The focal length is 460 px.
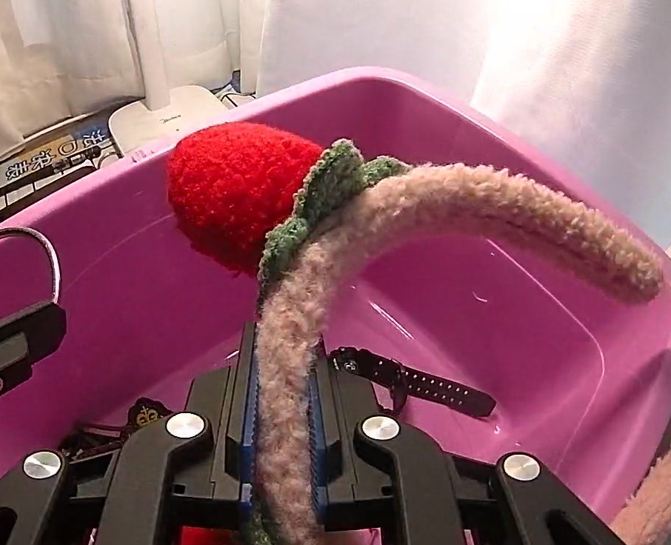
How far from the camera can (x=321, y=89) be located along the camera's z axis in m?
0.246

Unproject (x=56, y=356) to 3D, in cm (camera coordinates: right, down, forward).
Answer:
(-15.9, 5.2, 22.6)

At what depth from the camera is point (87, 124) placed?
50.3 centimetres

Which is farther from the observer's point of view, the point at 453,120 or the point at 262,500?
the point at 453,120

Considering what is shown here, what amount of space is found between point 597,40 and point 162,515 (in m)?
0.241

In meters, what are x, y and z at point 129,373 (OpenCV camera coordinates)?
(-0.137, 0.071, 0.284)

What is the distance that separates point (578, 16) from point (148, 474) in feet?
0.800

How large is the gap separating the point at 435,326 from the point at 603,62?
0.225 metres

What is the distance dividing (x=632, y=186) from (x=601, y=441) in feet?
0.448

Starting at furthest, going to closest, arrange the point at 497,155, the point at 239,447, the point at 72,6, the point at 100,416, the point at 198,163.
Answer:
the point at 72,6 > the point at 100,416 > the point at 497,155 > the point at 198,163 > the point at 239,447

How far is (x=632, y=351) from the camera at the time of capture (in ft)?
0.636

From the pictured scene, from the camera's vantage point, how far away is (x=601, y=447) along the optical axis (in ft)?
0.503

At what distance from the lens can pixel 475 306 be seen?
0.301 m

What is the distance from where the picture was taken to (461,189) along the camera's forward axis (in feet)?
0.347

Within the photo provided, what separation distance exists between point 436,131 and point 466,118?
23mm

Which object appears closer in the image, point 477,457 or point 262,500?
point 262,500

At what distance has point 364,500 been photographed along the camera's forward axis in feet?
0.229

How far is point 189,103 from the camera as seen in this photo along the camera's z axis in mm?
508

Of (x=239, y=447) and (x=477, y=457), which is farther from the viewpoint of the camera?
(x=477, y=457)

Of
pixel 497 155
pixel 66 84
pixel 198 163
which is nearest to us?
pixel 198 163

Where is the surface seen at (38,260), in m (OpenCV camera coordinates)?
(-0.140, -0.004, 0.184)

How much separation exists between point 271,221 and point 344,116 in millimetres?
169

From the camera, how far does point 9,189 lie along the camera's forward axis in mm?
425
